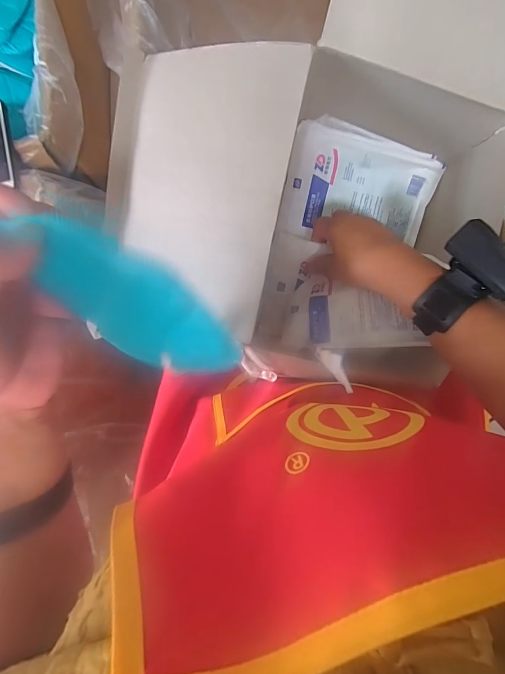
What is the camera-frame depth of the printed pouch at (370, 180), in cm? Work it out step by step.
Opposite edges: (288, 168), (425, 210)
Real size across the view ≈ 18.3 cm
Apparent size = √((425 - 288)² + (210 - 168)²) = 143 px
Focal length ≈ 340 px
Distance from the camera = focal length · real size / apparent size = 340 · 18.3 / 143 = 43.5 cm
